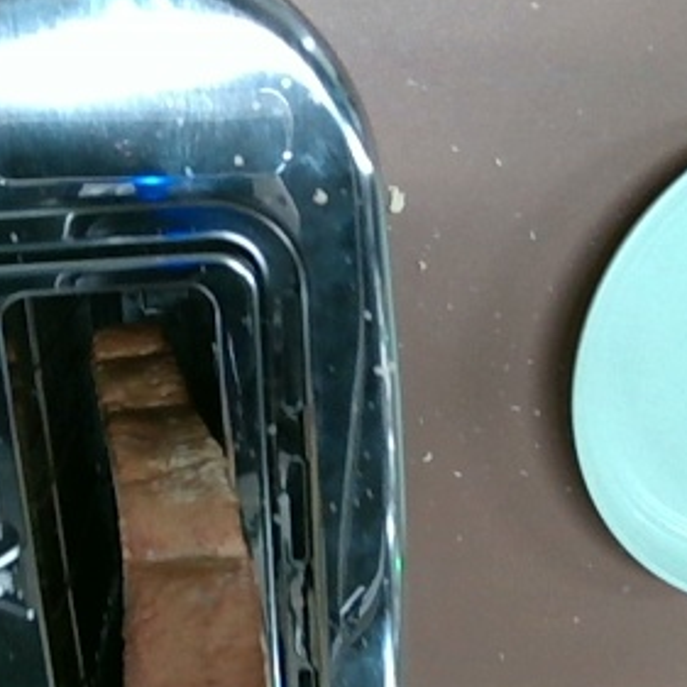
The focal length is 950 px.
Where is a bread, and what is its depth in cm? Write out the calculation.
Location: (194, 668)
Edges: (126, 660), (265, 649)
Size in pixels = sqrt((265 - 126)**2 + (660 - 649)**2) = 139 px
Physical size ~ 1.9 cm
Depth = focal length * physical size / size in pixels = 950 * 1.9 / 139 = 13.0 cm
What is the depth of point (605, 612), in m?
0.402
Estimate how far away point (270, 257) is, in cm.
15.7
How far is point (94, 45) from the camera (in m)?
0.143
